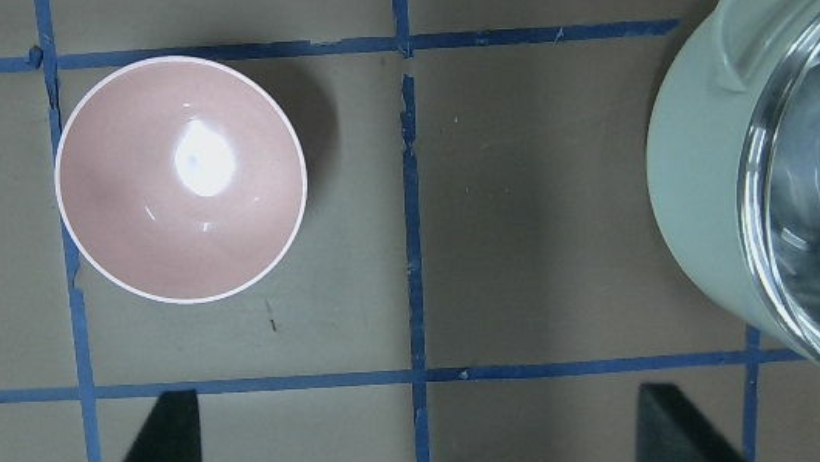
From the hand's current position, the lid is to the right.
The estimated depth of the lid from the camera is 45.0 centimeters.
